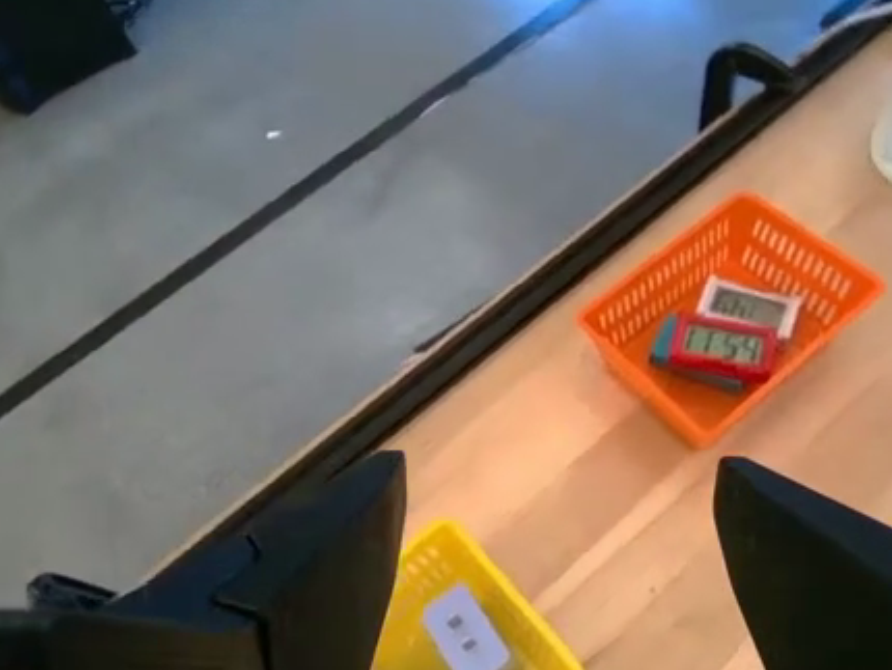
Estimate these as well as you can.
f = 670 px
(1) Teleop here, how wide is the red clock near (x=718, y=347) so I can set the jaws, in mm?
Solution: 37 millimetres.
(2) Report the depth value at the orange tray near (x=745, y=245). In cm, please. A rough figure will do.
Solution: 47 centimetres.
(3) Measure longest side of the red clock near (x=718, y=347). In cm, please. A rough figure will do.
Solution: 6 centimetres.
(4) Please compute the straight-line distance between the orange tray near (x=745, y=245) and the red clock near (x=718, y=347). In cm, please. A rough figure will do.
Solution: 9 centimetres.
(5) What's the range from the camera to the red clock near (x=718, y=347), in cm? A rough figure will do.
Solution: 42 centimetres.
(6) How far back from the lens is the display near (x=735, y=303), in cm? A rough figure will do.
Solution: 45 centimetres.
